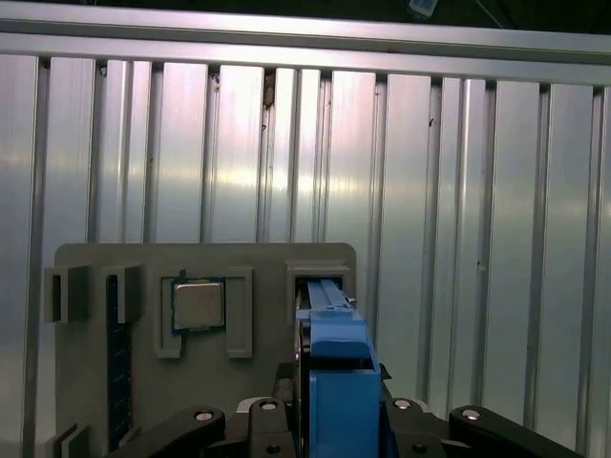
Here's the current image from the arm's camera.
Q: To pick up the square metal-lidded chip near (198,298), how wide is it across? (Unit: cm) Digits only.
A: 3.1
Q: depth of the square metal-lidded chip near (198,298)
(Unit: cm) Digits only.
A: 25.0
